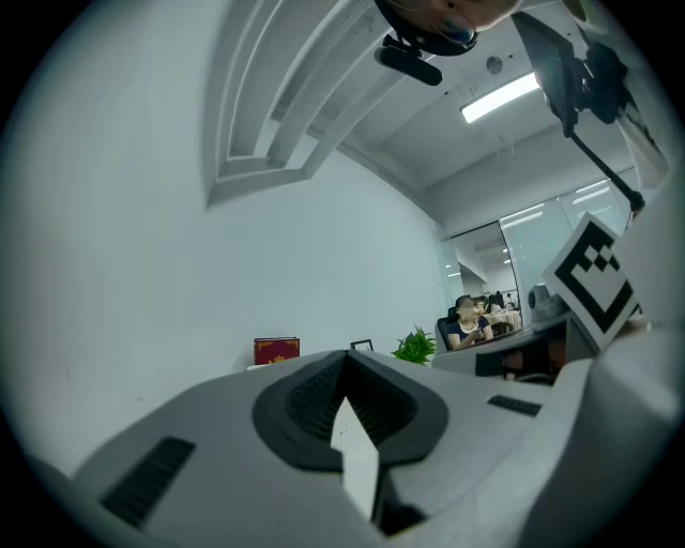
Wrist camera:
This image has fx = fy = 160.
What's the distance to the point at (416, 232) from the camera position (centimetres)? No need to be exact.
About 180cm.
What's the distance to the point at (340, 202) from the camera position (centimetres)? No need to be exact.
About 108cm.
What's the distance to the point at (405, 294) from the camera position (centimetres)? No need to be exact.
About 132cm.
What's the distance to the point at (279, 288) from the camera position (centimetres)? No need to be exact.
About 71cm.
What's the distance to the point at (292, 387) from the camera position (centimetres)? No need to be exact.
About 6cm.
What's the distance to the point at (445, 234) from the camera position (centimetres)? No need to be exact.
About 231cm.
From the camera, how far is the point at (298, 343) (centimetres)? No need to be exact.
About 58cm.
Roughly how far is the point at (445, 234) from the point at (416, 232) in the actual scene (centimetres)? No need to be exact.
About 94cm.
